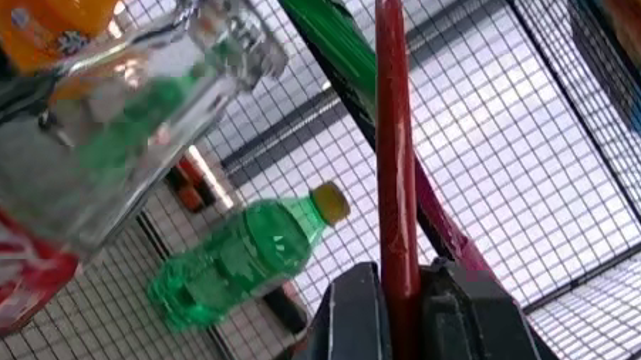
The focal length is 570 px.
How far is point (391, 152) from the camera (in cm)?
9.0
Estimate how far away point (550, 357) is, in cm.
6.9
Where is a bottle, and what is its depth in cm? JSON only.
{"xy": [262, 246], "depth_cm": 39.2}
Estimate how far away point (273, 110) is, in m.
0.833
